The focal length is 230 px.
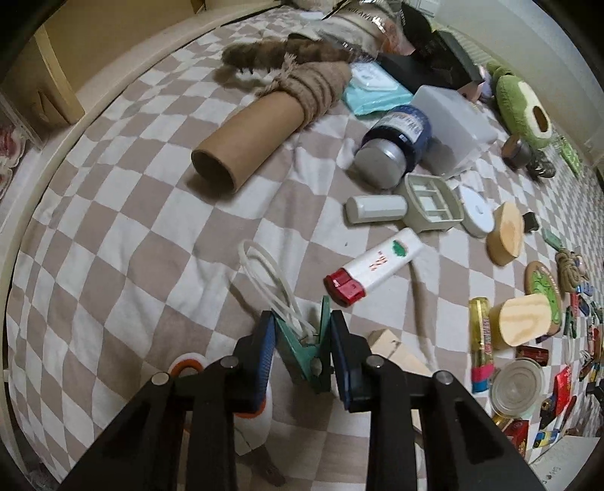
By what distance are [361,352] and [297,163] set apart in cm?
14.3

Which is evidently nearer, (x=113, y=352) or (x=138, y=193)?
(x=113, y=352)

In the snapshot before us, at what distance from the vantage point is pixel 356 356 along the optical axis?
0.08 meters

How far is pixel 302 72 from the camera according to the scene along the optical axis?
0.15 metres

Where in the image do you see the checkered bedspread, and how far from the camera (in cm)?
(132, 246), 13.0 cm

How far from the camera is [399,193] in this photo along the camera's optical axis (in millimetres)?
167

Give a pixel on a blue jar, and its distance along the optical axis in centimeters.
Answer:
(396,144), 15.4 centimeters

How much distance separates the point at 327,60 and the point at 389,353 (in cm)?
26.6

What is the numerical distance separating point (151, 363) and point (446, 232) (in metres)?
0.25

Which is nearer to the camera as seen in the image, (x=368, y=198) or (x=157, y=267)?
(x=157, y=267)

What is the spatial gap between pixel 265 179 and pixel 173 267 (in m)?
0.09

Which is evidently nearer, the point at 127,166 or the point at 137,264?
the point at 137,264

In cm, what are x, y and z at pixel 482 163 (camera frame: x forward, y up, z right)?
(23.4, 13.8, 26.0)

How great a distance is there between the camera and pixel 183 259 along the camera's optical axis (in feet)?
0.44

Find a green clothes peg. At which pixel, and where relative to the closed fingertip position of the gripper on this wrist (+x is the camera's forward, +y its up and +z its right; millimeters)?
(304,349), offset (-21, -10, 2)

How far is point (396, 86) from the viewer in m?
0.22

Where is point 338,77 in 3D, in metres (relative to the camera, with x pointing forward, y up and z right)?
(0.174, 0.179, 0.037)

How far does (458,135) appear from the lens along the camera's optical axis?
0.16m

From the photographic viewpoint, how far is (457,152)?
0.560 feet

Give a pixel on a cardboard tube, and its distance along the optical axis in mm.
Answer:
(245, 145), 135 mm

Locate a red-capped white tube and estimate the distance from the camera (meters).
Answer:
[372,266], 0.149 meters

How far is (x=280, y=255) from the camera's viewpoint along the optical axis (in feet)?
0.47
